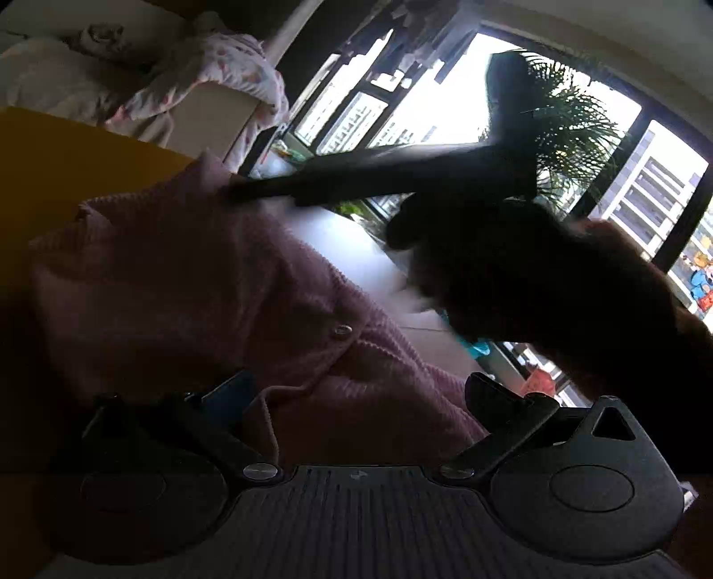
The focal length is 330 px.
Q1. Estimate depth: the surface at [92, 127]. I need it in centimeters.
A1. 24.6 cm.

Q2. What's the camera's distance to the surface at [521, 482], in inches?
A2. 2.1 in.

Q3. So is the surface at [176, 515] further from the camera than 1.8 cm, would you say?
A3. Yes.

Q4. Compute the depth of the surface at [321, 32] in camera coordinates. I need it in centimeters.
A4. 108.9 cm.

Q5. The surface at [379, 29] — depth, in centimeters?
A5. 208.4 cm.

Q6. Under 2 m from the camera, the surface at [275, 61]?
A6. Yes.

